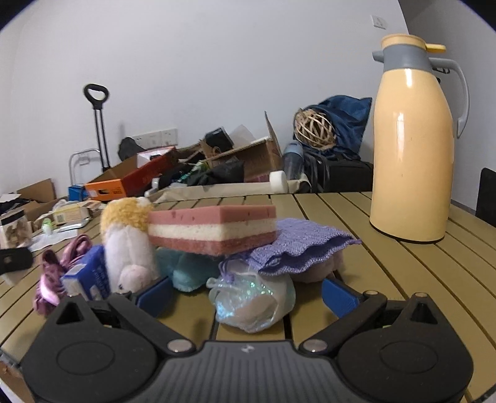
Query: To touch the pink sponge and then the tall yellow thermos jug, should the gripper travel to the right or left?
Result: Right
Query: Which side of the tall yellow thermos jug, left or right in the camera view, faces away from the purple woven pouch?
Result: Right
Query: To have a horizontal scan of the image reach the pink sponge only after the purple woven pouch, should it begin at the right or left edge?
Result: Right
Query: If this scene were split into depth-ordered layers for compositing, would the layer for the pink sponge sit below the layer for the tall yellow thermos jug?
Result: No
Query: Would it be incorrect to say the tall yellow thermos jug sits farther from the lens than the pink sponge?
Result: No
